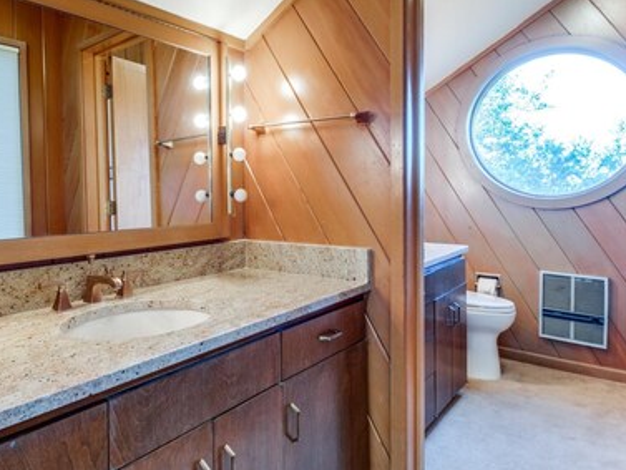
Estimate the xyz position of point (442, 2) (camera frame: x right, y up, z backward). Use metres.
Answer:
(0.68, 1.27, -2.57)

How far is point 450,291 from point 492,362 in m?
0.84

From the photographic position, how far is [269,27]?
1.97 meters

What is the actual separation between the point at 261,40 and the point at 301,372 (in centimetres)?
141

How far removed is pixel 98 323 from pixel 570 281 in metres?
2.95

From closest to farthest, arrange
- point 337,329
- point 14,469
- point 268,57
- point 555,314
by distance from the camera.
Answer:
point 14,469 → point 337,329 → point 268,57 → point 555,314

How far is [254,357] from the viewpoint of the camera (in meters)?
1.29

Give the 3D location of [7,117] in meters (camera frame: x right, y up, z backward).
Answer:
(-0.92, 0.35, -1.23)

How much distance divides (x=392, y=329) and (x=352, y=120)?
2.59 feet

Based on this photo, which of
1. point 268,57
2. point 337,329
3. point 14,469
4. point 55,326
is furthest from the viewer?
point 268,57

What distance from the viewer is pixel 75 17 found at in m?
1.38

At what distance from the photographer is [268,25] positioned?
1.97 m

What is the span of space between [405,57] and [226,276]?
1.09 metres

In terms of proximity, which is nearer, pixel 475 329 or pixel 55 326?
pixel 55 326

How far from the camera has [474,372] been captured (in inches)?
127

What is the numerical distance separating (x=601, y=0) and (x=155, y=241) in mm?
2971

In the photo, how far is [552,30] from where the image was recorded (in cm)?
312

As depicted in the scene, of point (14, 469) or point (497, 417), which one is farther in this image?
point (497, 417)

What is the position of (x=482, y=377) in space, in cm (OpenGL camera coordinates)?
(100, -86, -320)

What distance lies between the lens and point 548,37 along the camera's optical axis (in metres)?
3.12

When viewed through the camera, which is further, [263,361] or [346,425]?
[346,425]

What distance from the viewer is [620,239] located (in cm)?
313

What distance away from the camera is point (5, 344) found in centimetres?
100
